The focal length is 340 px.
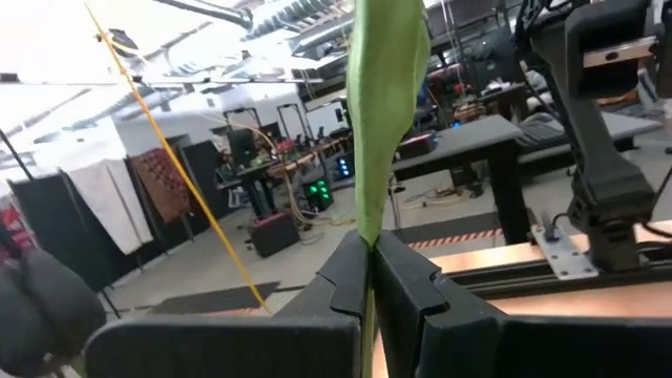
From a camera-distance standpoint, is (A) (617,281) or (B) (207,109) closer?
(A) (617,281)

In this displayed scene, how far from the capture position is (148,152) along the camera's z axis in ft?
17.94

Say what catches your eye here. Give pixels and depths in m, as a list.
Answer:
- green leaf (383, 105): 0.094 m

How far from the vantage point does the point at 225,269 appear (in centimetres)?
403.1

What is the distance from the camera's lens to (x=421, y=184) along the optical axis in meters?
4.67

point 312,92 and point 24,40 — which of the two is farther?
point 312,92

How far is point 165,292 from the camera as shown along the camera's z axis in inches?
155.24

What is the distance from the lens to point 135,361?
3.5 centimetres

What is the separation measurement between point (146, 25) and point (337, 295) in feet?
17.11

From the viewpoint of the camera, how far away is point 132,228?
4974 millimetres

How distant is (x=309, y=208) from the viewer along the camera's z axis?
5.15 metres

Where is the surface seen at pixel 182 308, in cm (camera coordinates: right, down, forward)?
(-154.0, 113.8, 332.3)

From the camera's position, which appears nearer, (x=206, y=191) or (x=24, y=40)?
(x=24, y=40)

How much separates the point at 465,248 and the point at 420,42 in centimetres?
269.8

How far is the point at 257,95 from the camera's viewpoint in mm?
5467

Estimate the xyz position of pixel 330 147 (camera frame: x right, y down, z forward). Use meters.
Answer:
(-0.140, -0.725, 5.517)

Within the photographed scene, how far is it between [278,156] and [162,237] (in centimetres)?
244.0

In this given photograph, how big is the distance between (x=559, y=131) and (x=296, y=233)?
132.22 inches
